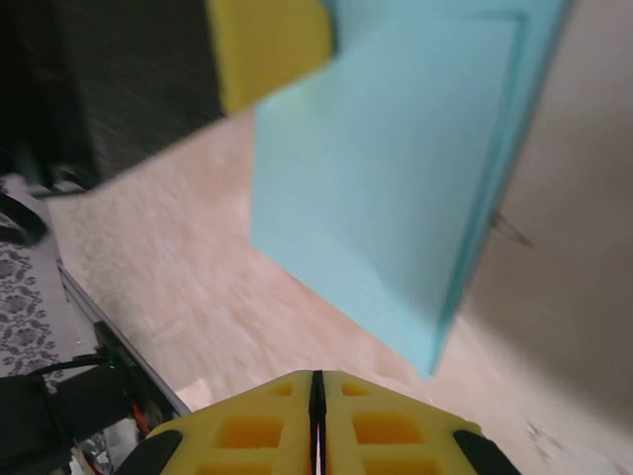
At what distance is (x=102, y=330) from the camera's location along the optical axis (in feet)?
1.48

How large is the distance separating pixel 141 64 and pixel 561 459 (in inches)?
5.31

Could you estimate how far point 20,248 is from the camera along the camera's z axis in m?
0.58

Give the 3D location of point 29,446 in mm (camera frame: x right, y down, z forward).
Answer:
(-238, 170, 319)

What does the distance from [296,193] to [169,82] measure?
6.3 centimetres

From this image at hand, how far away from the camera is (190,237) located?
0.717ft

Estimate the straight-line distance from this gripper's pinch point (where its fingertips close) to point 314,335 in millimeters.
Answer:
63

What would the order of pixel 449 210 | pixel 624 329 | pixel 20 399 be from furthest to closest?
pixel 20 399
pixel 449 210
pixel 624 329

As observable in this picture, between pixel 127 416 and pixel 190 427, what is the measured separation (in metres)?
0.40

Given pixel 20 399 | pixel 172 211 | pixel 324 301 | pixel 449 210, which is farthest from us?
pixel 20 399

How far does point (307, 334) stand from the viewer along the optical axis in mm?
160

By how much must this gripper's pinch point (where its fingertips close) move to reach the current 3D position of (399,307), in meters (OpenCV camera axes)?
(0.025, -0.015, 0.026)

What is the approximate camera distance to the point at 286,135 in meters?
0.14

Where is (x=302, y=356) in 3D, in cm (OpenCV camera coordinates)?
(-0.6, 4.9, 16.6)

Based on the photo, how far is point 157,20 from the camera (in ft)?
0.27

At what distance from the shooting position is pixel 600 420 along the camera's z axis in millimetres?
85

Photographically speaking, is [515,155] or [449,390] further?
[449,390]

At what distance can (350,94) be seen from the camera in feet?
0.37

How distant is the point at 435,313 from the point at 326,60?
0.08 meters

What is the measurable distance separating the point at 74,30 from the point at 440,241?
9.8 centimetres

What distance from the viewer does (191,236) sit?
0.712 ft

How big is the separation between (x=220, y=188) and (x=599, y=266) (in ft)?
0.48

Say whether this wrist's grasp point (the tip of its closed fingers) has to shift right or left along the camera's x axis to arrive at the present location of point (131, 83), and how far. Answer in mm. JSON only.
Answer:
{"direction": "left", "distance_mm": 42}

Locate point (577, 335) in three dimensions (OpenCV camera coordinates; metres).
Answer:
(0.057, 0.021, 0.084)

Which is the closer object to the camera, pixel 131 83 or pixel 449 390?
pixel 131 83

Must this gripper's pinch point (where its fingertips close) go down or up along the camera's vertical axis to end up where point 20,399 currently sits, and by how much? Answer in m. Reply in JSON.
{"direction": "down", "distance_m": 0.103}

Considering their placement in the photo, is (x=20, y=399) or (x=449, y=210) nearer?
(x=449, y=210)
